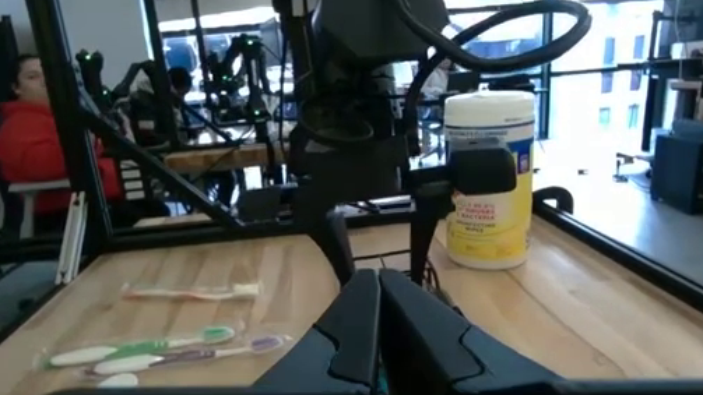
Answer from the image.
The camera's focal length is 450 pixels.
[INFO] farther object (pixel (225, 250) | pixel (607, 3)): pixel (607, 3)
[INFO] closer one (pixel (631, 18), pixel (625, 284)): pixel (625, 284)
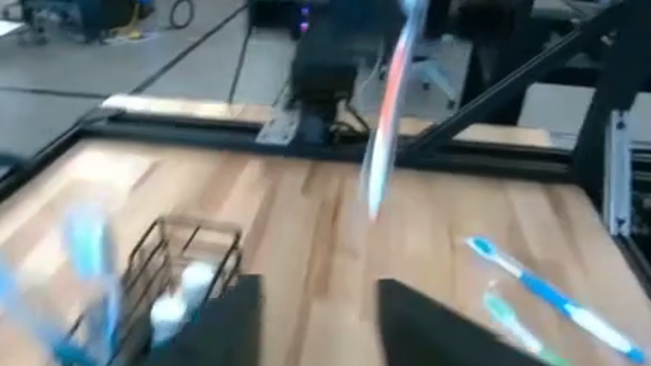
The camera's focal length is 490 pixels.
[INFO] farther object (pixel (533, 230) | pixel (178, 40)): pixel (178, 40)
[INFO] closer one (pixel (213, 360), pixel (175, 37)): pixel (213, 360)
